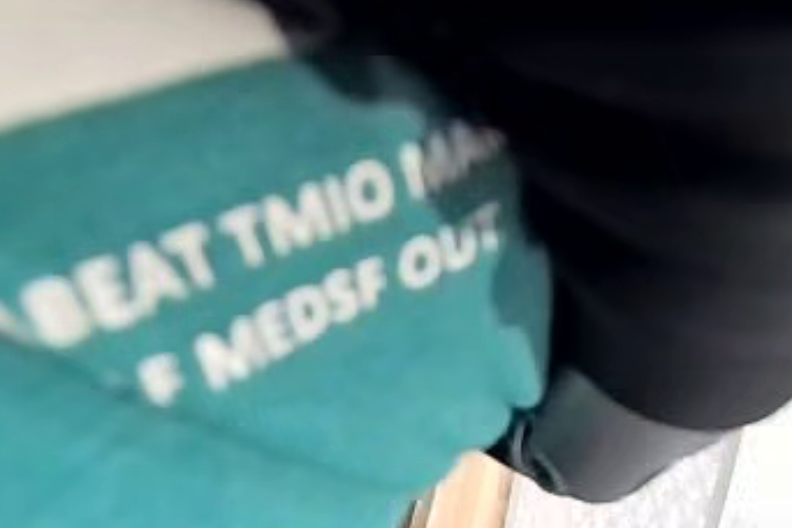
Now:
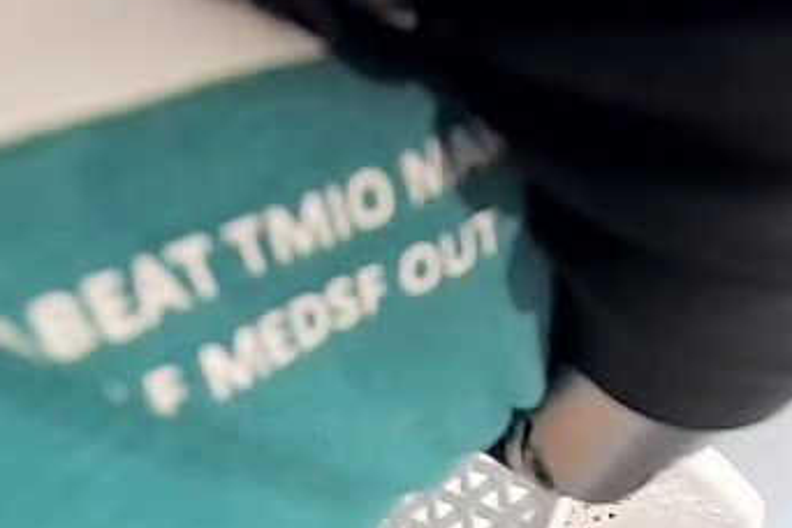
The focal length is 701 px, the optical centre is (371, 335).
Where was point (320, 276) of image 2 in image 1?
moved
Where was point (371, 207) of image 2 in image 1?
moved
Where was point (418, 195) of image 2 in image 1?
moved
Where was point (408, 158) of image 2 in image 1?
moved
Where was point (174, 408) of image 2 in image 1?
moved
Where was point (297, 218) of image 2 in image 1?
moved
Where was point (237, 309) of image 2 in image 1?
moved
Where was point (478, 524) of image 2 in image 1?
hidden
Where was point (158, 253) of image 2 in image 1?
moved
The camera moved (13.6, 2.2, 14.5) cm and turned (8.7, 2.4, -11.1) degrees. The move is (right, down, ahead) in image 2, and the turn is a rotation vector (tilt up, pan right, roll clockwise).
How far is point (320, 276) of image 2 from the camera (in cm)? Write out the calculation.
Same point in image 1: it moved, so can't triangulate
Depth by eye ≈ 5.8 cm
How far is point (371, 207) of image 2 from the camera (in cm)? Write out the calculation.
Same point in image 1: it moved, so can't triangulate
Depth by eye ≈ 5.8 cm
